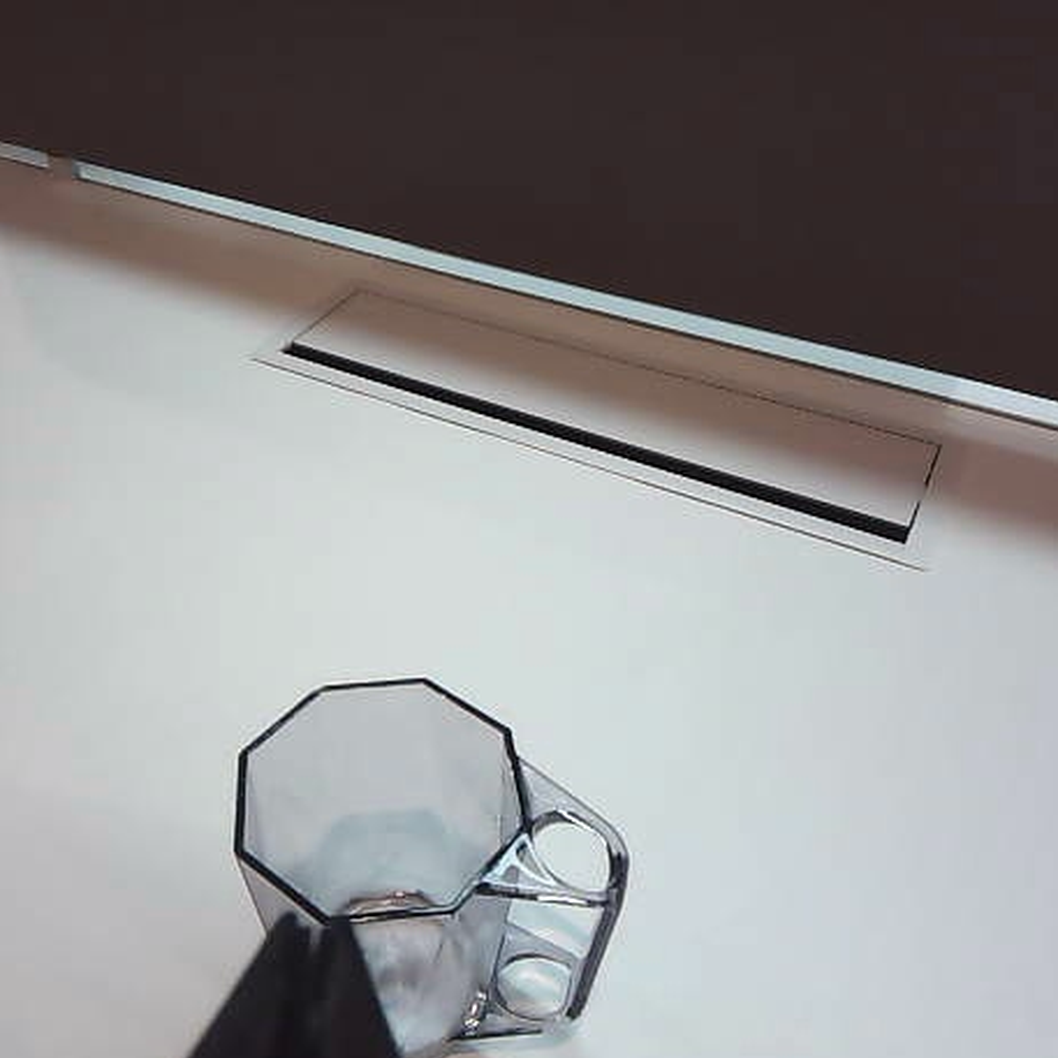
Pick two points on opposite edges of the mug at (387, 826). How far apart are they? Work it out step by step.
Real span ≈ 12.9 cm
Edges: (280, 721), (577, 1013)
Span in pixels = √((577 - 280)² + (1013 - 721)²) = 417 px
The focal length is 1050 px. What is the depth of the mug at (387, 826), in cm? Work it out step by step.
Depth = focal length × real span / span in pixels = 1050 × 12.9 / 417 = 32.5 cm
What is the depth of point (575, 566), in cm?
50.4
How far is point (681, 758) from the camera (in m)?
0.42
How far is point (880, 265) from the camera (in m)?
0.57
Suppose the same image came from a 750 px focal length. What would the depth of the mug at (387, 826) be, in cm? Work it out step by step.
Depth = focal length × real span / span in pixels = 750 × 12.9 / 417 = 23.2 cm
